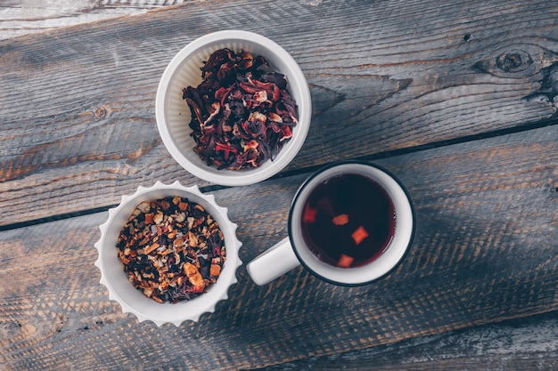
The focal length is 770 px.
**Question:** How far into the scene is the white ceramic mug seen at x=324, y=270, counting from the camera, in mm?
**Answer:** 518 millimetres

**Question:** Could you estimate how far the mug rim seen at x=298, y=200 is from the camera, in mm?
**Answer:** 510 millimetres

**Question:** From this vantage point, how far off is the point at x=38, y=266, in mm?
**Answer:** 580 millimetres

**Question:** What's the distance from my viewpoint to the point at x=348, y=43, in mm?
**Answer:** 565 millimetres

**Question:** Estimate depth: the point at x=297, y=173. I need it in mm.
**Answer:** 566 millimetres

